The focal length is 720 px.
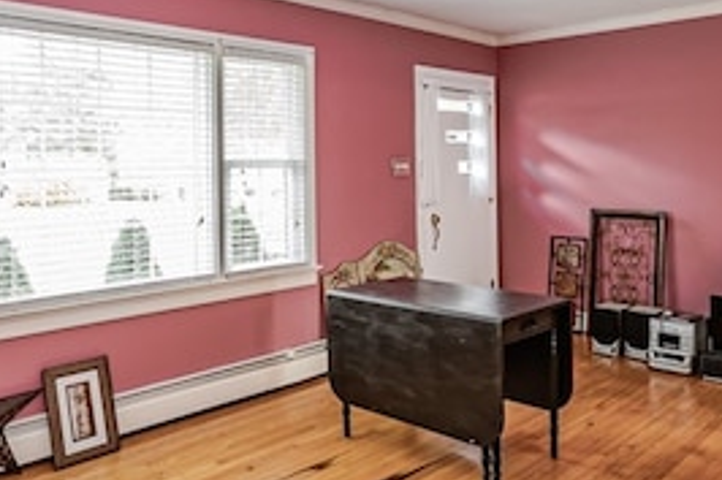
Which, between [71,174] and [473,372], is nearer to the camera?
[473,372]

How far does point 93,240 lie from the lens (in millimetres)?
3650

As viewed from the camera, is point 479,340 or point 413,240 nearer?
point 479,340

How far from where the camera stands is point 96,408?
3.62m

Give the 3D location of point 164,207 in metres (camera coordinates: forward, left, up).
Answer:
(3.89, 1.01, 0.19)

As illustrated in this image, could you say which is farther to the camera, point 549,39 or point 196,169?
point 549,39

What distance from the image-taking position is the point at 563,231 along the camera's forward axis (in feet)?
18.5

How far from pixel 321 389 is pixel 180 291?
1.07 m

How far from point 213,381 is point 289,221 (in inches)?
39.8

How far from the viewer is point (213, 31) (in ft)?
13.1

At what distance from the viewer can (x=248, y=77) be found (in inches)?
164

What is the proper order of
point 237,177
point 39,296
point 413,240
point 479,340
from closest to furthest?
point 479,340 → point 39,296 → point 237,177 → point 413,240

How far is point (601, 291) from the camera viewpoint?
17.5 ft

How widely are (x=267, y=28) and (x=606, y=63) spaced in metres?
2.59

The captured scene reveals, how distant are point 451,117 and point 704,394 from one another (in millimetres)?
2626

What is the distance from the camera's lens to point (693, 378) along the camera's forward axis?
440cm

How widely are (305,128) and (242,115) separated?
446 mm

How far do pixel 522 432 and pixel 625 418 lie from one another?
1.93ft

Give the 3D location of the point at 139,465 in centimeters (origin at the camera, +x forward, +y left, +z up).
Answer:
(345, 96, -98)

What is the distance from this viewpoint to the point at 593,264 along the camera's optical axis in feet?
17.6

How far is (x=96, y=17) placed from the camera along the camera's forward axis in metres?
3.54

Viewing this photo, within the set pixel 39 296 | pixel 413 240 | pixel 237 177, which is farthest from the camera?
pixel 413 240

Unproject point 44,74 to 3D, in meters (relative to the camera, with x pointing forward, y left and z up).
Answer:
(3.42, 1.44, 0.78)
